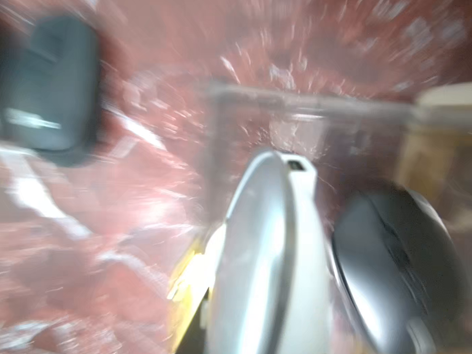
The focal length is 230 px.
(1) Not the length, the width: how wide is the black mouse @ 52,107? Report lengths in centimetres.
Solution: 6.2
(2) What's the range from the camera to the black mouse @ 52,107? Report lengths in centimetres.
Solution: 15.2
